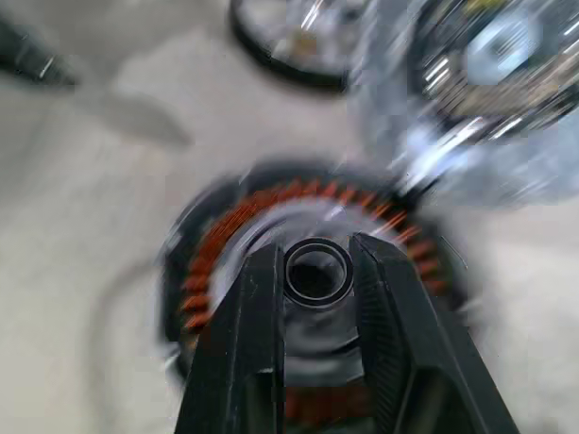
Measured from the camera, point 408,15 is 11.3 centimeters away.
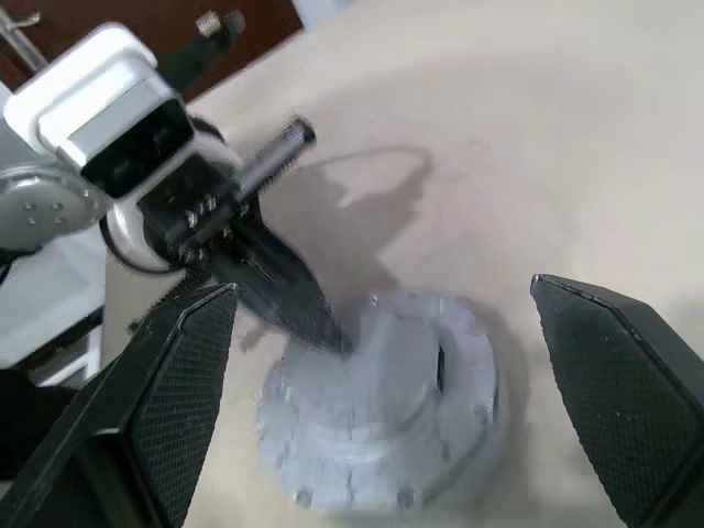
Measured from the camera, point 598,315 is 7.6 centimeters away.
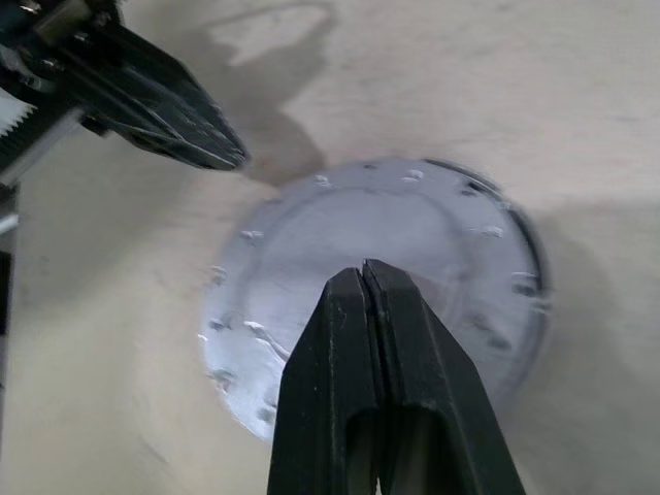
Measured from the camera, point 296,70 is 22.4 centimeters away.
